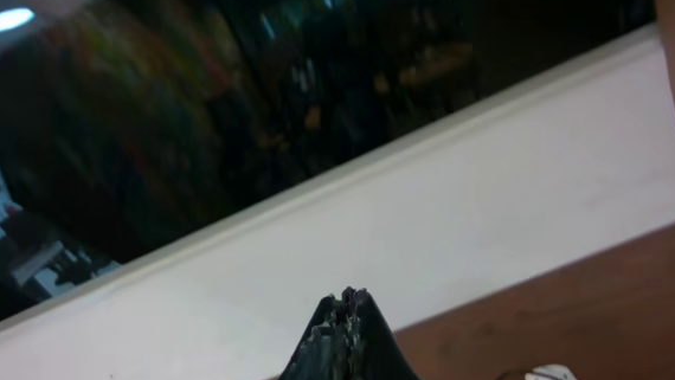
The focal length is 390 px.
- Distance of the spot at pixel (430, 236) from the lens (centimeters)? Answer in a sentence.
- It's about 73.7 centimeters away.
- Depth to the spot at pixel (191, 39), please. Answer in centimeters. Tell me briefly.
- Looks like 71.6 centimeters.
- How distant is the spot at pixel (409, 64) from the spot at pixel (430, 236) (centimeters)? Answer in a sentence.
- The distance is about 33.3 centimeters.
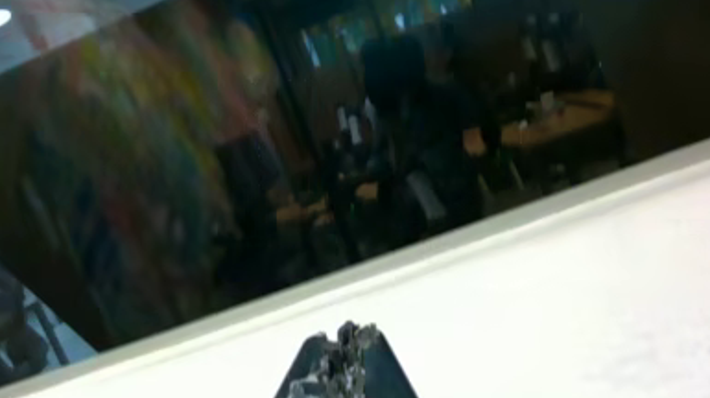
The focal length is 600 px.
- Distance of the spot at pixel (458, 336) from the lens (centimeters)? Answer in a sentence.
- It's about 80.7 centimeters away.
- Depth to the spot at pixel (554, 126), please. Answer in centimeters. Tell me briefly.
- Looks like 86.1 centimeters.
- How distant is the spot at pixel (37, 242) from the spot at pixel (447, 282) (centimeters)? Answer in a sentence.
- The distance is about 62.5 centimeters.
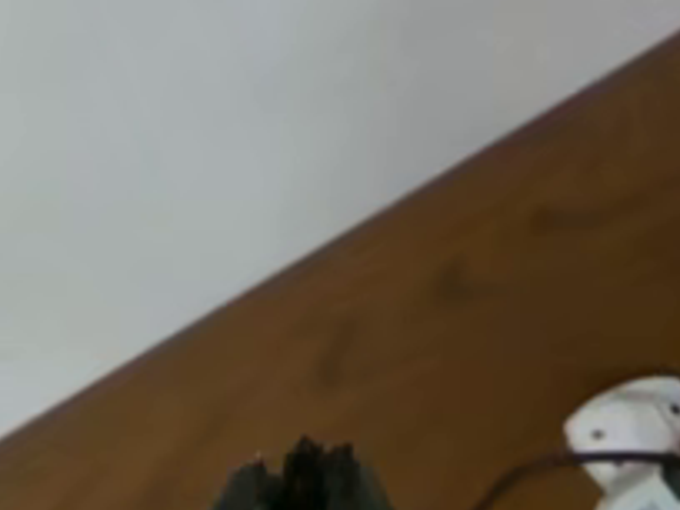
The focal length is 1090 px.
- Distance of the spot at pixel (241, 338) from the lens (centimeters)? Answer in a sentence.
- It's about 72.3 centimeters away.
- Depth to the spot at pixel (28, 225), please. Answer in centimeters. Tell me briefly.
- Looks like 63.0 centimeters.
- How distant is the spot at pixel (581, 118) from the spot at pixel (148, 258) (centimeters)? Answer in a sentence.
- The distance is about 29.3 centimeters.
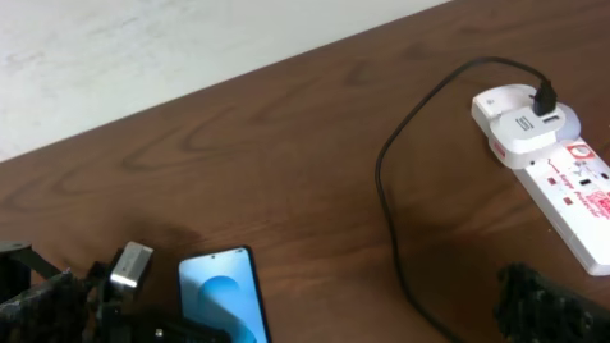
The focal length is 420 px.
- Distance of the spot at pixel (226, 111) from the lens (centimeters)? Answer in a sentence.
- It's about 58.2 centimeters away.
- Depth to the spot at pixel (359, 101), please. Answer in centimeters. Tell me briefly.
- Looks like 52.5 centimeters.
- How distant is the spot at pixel (366, 271) from the spot at pixel (359, 101) (centimeters)? Answer in a sentence.
- The distance is about 22.4 centimeters.
